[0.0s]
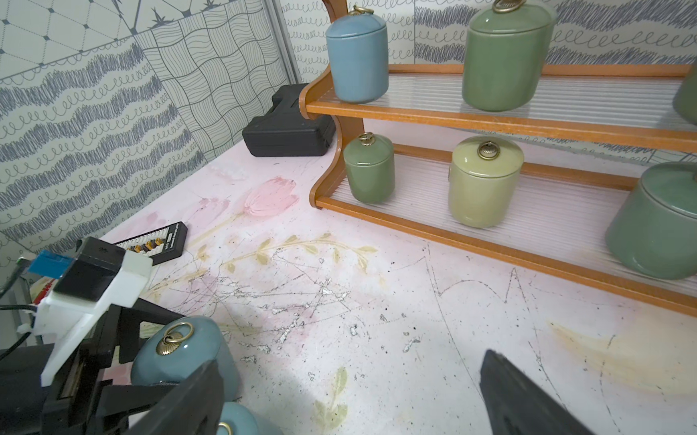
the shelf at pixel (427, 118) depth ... 30.1 cm
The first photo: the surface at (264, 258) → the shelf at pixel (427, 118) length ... 29.7 cm
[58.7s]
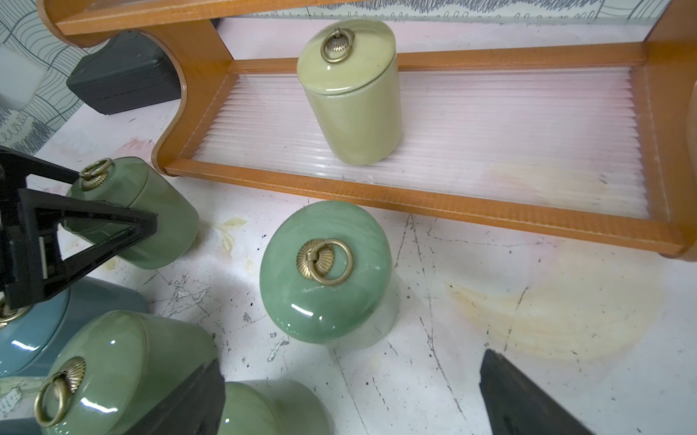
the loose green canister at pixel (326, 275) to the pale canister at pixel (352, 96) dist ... 12.4 cm
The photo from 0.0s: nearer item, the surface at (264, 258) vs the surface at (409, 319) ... The surface at (409, 319)
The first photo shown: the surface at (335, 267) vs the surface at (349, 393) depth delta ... 10.8 cm
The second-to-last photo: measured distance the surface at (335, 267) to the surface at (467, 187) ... 20.1 cm
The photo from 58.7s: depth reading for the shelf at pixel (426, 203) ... 22.3 cm
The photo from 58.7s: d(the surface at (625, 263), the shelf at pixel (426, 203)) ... 14.3 cm
